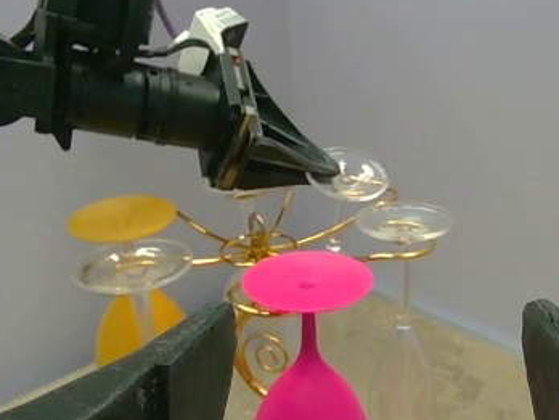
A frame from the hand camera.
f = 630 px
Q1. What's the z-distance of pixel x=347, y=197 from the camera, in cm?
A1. Roughly 50.1 cm from the viewpoint.

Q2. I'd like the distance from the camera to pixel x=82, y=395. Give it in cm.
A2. Looks like 9.5 cm.

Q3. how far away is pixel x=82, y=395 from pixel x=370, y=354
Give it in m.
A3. Roughly 0.806 m.

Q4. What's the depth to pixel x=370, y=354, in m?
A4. Roughly 0.866 m from the viewpoint.

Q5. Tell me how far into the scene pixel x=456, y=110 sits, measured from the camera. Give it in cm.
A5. Maybe 84.0 cm.

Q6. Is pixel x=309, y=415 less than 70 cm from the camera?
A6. yes

